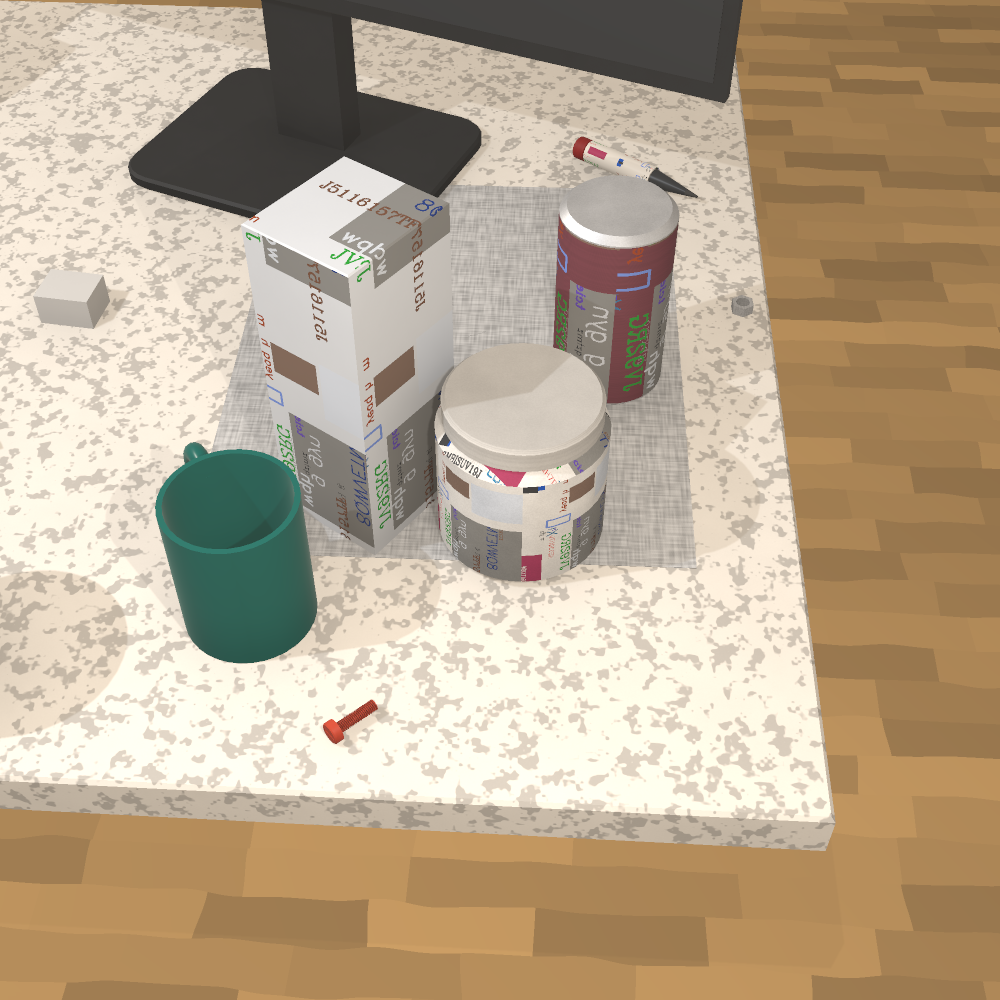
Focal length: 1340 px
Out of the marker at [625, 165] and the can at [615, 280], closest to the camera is the can.
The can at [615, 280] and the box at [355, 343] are 181 millimetres apart.
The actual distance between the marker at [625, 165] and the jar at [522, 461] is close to 392 millimetres.
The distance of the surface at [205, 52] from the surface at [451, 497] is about 588 millimetres.
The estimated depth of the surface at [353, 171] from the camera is 642 millimetres.
